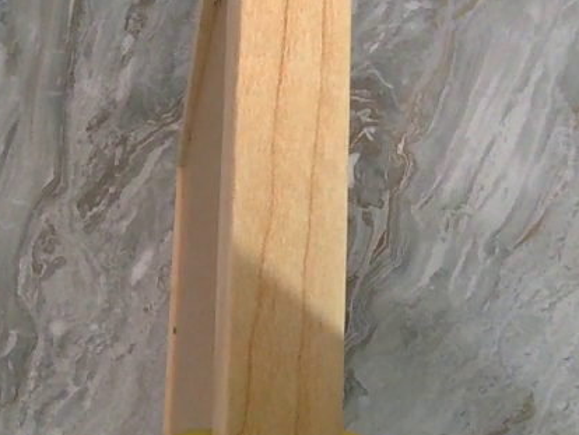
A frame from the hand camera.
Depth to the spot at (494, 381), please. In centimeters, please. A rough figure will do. 29
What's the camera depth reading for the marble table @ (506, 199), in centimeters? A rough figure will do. 30
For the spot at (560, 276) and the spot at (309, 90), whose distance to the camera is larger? spot at (560, 276)
